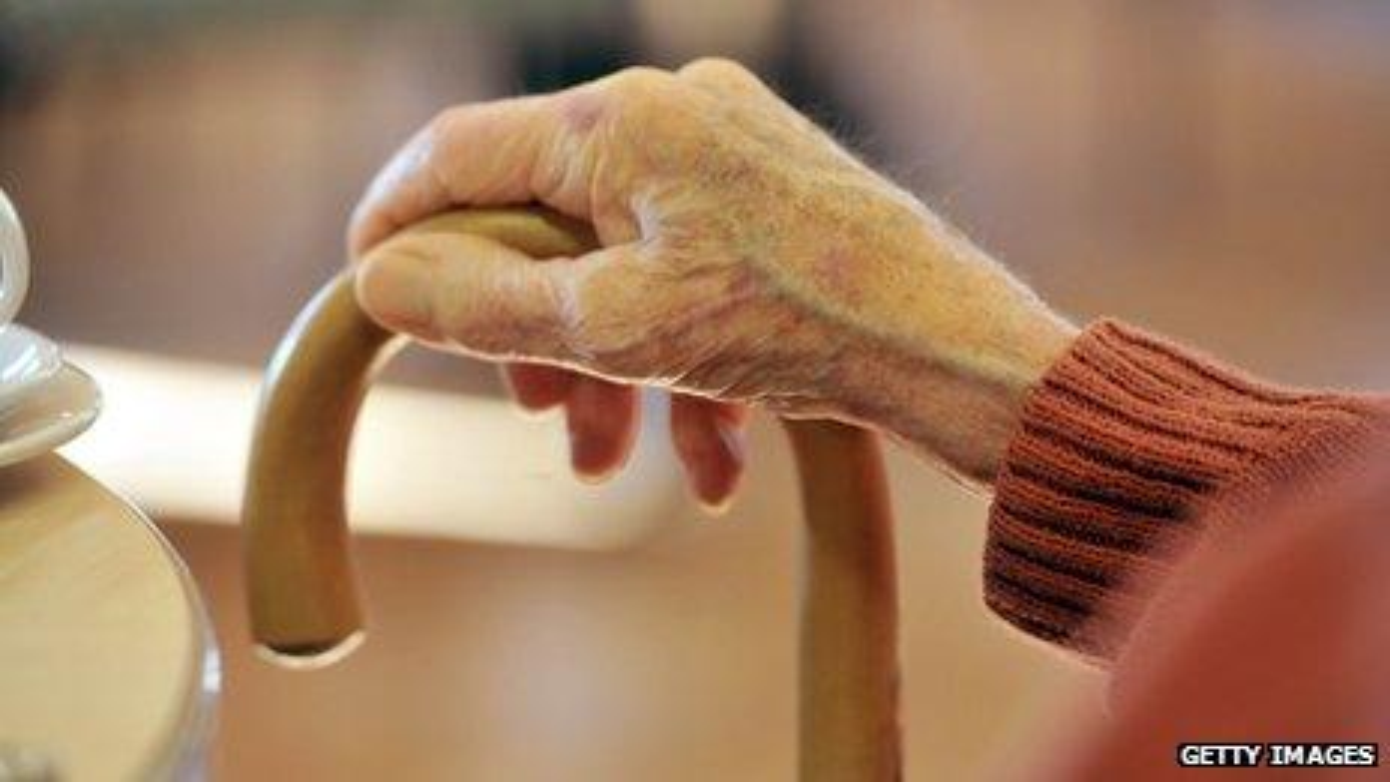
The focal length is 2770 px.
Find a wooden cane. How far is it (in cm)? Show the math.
Position in the image: (328, 576)
Edge pixels: (256, 426), (891, 624)
Apparent size = sqrt((891 - 256)^2 + (624 - 426)^2) = 665 px
Real size ≈ 14.0 cm
Depth = focal length * real size / apparent size = 2770 * 14.0 / 665 = 58.3 cm
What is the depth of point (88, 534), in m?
0.509
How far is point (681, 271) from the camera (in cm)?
59.5
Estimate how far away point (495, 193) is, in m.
0.599
